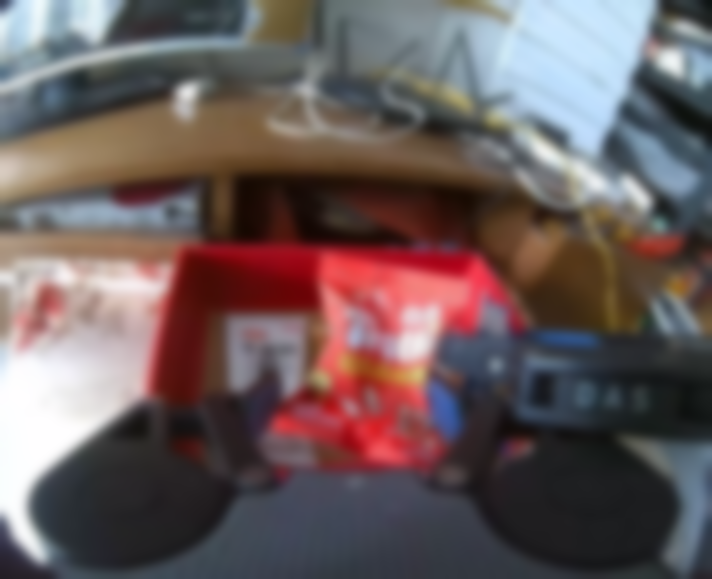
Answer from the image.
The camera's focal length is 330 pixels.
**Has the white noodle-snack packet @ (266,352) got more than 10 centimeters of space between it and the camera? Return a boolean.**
True

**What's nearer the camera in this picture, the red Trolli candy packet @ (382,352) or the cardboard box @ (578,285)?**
The red Trolli candy packet

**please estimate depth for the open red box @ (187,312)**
24.0 centimeters

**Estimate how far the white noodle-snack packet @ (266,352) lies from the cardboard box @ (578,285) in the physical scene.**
45.1 centimeters

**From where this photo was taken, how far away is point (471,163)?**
34.2 centimeters

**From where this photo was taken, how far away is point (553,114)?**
57.9 centimeters

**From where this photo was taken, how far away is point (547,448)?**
6.4 centimeters

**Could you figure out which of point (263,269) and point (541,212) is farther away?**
Point (541,212)

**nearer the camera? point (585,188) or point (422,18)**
Point (585,188)

